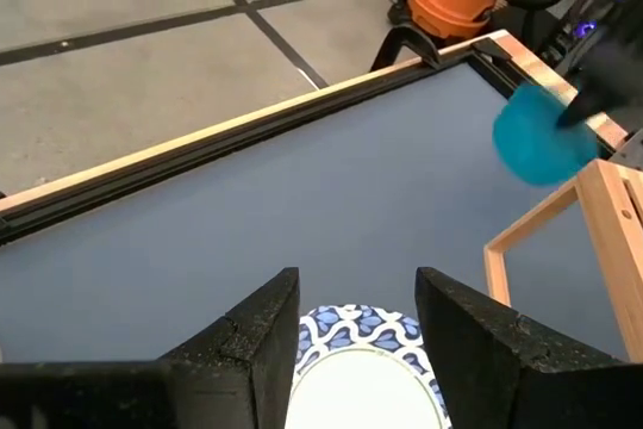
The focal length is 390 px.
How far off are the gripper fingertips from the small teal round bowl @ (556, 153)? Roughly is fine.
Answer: about 418 millimeters
